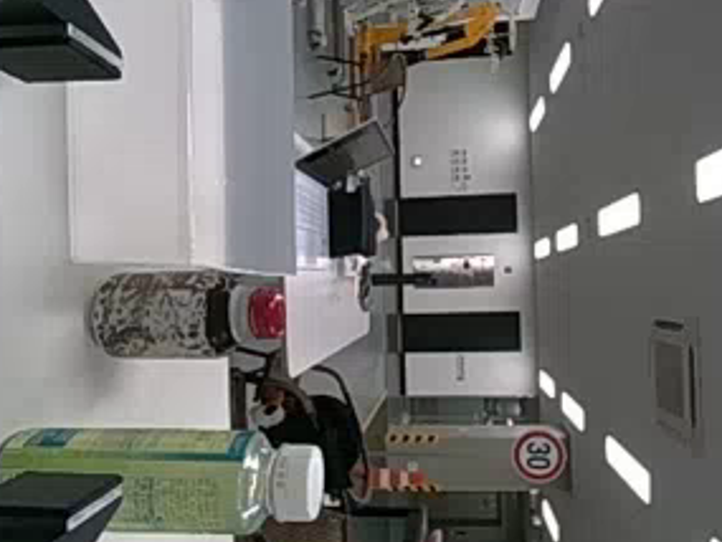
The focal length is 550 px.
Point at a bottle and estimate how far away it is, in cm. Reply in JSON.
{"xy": [211, 482], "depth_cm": 28.1}
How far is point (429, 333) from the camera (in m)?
7.007
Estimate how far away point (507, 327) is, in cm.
687.5
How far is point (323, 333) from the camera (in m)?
1.550
